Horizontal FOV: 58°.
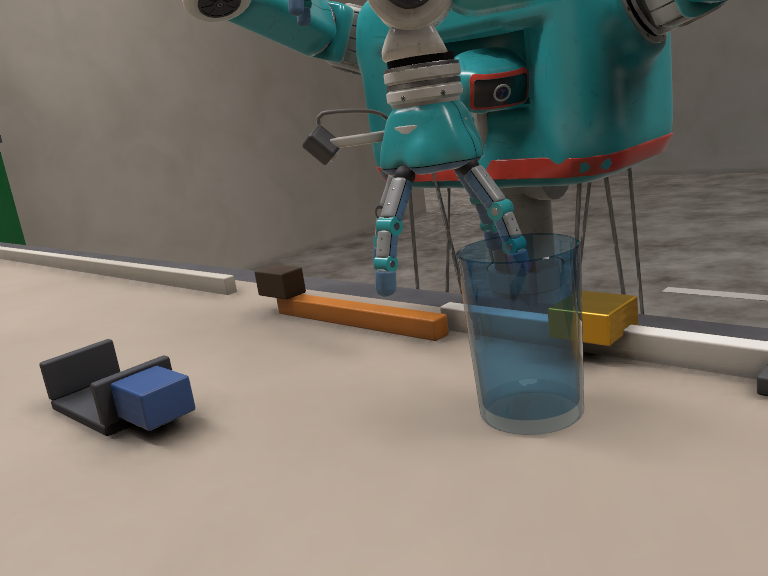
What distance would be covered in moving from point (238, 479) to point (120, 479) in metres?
0.074

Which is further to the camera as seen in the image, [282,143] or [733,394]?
[282,143]

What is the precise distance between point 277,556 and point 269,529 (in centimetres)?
2.3

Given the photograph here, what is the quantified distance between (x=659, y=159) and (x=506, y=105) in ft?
22.565

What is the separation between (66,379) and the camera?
0.520 metres

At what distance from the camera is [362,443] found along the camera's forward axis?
0.403 meters

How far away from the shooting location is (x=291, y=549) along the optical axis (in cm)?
31.4

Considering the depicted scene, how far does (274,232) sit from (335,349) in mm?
5138

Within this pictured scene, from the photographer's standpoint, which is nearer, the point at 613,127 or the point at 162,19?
the point at 613,127

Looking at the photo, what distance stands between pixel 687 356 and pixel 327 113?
1.036ft

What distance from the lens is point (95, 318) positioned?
768mm

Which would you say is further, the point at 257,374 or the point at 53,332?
the point at 53,332

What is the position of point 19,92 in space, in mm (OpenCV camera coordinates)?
(-2172, -1165, 4153)

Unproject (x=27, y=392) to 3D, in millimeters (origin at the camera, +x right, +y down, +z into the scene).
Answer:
(-289, 85, 565)

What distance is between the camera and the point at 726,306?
3247 mm

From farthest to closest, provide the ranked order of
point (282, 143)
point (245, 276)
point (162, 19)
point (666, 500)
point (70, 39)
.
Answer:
point (282, 143)
point (162, 19)
point (70, 39)
point (245, 276)
point (666, 500)

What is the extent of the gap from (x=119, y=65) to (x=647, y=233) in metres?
3.737

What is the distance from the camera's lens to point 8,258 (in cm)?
126.3

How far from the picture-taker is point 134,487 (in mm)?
389

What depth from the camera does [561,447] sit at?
36.8 cm

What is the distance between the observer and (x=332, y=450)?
1.311ft

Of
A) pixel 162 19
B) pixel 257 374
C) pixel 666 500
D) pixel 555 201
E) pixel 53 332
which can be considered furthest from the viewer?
pixel 555 201

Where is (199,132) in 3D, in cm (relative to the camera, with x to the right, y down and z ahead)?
(-133.5, -112.6, 504.4)
